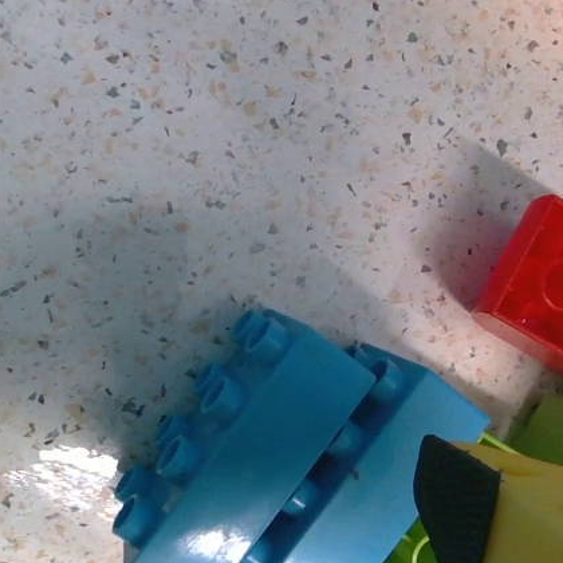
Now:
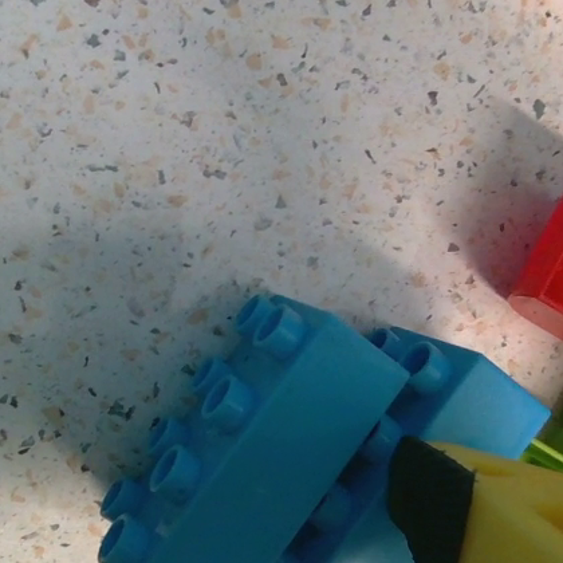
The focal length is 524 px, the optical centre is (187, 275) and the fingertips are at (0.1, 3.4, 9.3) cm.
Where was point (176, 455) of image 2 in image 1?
[178, 443]
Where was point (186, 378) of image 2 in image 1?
[190, 381]
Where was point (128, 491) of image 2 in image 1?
[138, 476]
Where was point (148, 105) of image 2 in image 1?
[158, 146]
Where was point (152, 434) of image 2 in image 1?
[159, 428]
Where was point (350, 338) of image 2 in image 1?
[325, 348]
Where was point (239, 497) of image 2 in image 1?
[231, 479]
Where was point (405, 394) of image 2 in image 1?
[366, 402]
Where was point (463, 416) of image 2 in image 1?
[413, 423]
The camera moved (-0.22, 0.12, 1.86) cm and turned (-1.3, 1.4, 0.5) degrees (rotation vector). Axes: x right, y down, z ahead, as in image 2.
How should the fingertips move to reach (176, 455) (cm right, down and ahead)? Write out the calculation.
Same point in image 1: (178, 443)
Lens distortion: small
Without the rotation = (178, 443) rotated by (1.3, -1.4, -0.5) degrees = (167, 430)
Parallax in y = 430 - 455 = -25 px
Pixels from centre = 430 - 275 = 155 px
Depth = (focal length * move down - pixels from centre * move ahead) / parallax = (524 * 0.12 - 155 * 1.86) / (-25) = (62.88 - 288.3) / (-25) = -225.42 / (-25) = 9.0 cm
Right of the camera = (x - centre x) * depth / focal length = (176 - 187) * 9.0 / 524 = -0.2 cm
Down from the camera = (y - centre y) * depth / focal length = (455 - 275) * 9.0 / 524 = 3.1 cm
From the fingertips = (right, down, depth) - fingertips = (-0.2, 3.1, 9.0) - (0.1, 3.4, 9.3) = (-0.3, -0.3, -0.3) cm
Is that point where the fingertips would close? yes
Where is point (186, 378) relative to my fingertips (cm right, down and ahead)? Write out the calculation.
Same point in image 1: (190, 381)
Lens distortion: small
Without the rotation = (190, 381) rotated by (1.3, -1.4, -0.5) degrees = (178, 369)
Parallax in y = 369 - 378 = -9 px, too small to triangulate
Estimated depth ~ 11.8 cm
Right of the camera = (x - centre x) * depth / focal length = (186 - 187) * 11.8 / 524 = 0.0 cm
Down from the camera = (y - centre y) * depth / focal length = (378 - 275) * 11.8 / 524 = 2.3 cm
From the fingertips = (right, down, depth) - fingertips = (0.0, 2.3, 11.8) - (0.1, 3.4, 9.3) = (-0.1, -1.1, 2.5) cm
Is that point where the fingertips would close? no
